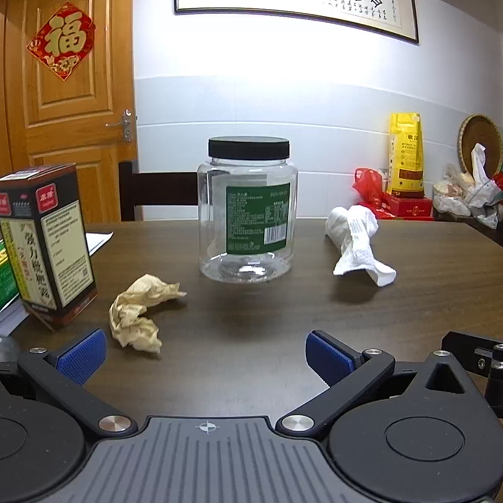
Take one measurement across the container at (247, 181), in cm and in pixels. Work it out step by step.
True size ~ 11.1 cm
Edges: (199, 209), (295, 209)
Apparent size = 295 - 199 = 96 px
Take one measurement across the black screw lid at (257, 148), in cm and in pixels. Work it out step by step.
True size ~ 8.6 cm
Edges: (208, 148), (289, 148)
Apparent size = 289 - 208 = 81 px
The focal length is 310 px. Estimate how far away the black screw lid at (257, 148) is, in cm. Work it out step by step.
Depth = focal length * true size / apparent size = 310 * 8.6 / 81 = 32.9 cm
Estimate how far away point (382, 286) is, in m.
0.345
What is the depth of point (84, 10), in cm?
125.4
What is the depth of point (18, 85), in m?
1.429
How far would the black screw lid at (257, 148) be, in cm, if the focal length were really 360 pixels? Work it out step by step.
Depth = focal length * true size / apparent size = 360 * 8.6 / 81 = 38.2 cm
